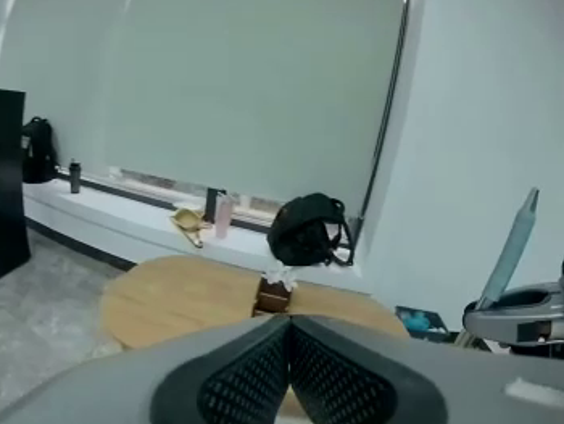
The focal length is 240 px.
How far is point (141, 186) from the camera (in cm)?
167.5
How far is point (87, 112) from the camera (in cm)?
139.0
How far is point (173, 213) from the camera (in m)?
1.51
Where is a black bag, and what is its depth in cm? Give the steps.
Location: (300, 242)
Opposite edges: (311, 195), (311, 265)
Size in pixels = 265 - 195 = 70 px
Actual size: about 34.9 cm
Distance from the camera = focal length * actual size / size in pixels = 240 * 34.9 / 70 = 119.7 cm
